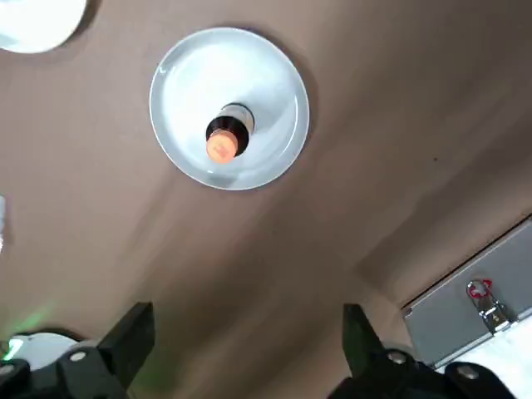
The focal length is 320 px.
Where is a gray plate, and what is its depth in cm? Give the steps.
Position in the image: (266, 91)
Edge pixels: (170, 50), (288, 168)
Size in pixels = sqrt((288 - 170)**2 + (168 - 50)**2) = 167 px
Real size ~ 18.5 cm
Depth = focal length * real size / size in pixels = 320 * 18.5 / 167 = 35.4 cm
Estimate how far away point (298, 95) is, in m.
0.362
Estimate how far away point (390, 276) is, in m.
0.492
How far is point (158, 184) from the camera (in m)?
0.441
